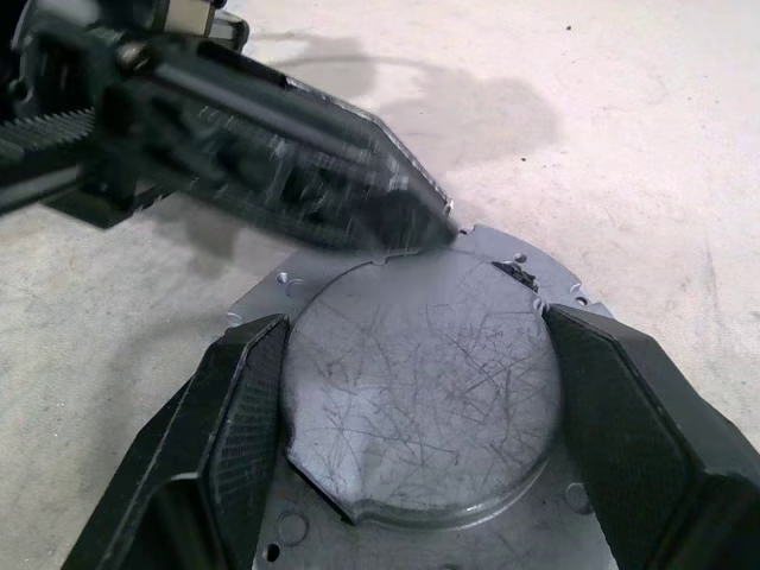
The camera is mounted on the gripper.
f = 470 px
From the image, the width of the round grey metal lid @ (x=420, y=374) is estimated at 5 cm.
